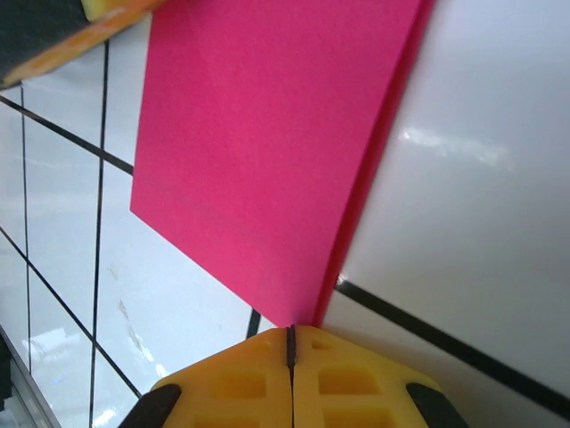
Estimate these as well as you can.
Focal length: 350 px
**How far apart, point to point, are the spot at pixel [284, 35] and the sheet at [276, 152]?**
approx 0.028m

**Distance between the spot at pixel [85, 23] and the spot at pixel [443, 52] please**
Roughly 0.077m.

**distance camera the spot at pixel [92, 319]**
0.183m from the camera.

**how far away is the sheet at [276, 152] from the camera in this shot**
Roughly 0.091m.

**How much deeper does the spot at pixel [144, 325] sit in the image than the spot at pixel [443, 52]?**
by 0.084m

